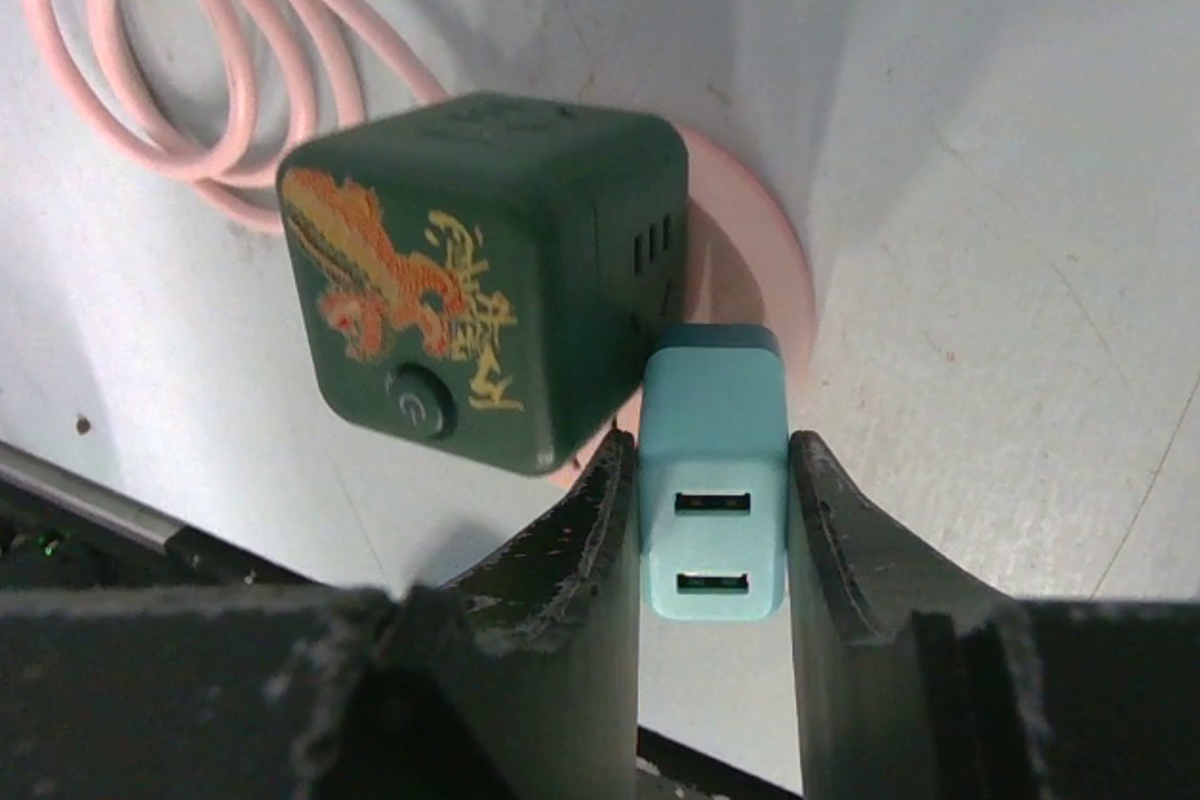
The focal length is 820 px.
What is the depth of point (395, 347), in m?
0.14
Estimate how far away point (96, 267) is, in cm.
31.2
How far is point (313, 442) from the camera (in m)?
0.31
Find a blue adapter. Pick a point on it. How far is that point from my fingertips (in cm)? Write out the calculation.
Where the fingertips would meet: at (718, 454), depth: about 14.9 cm
Blue adapter: at (713, 429), depth: about 13.8 cm
Ahead = object depth - fingertip depth = 13.8 - 14.9 = -1.1 cm
Right of the fingertips: about -0.1 cm
Down from the fingertips: about -0.5 cm
Total distance = sqrt(ahead^2 + right^2 + down^2) = sqrt((-1.1)^2 + (-0.1)^2 + (-0.5)^2) = 1.2 cm
